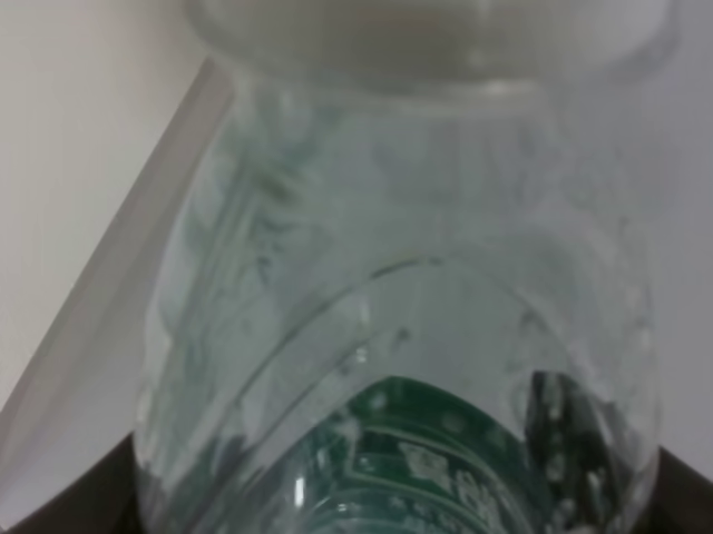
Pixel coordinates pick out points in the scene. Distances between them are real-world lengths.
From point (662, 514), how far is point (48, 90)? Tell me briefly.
Roughly 20.9 centimeters in a straight line.

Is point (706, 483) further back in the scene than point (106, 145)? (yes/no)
No.

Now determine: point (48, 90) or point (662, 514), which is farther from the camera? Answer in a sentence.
That would be point (48, 90).

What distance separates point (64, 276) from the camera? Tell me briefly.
Approximately 25.9 centimeters.

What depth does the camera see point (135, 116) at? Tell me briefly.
Around 24.8 centimeters.

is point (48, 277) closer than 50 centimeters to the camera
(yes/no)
Yes.

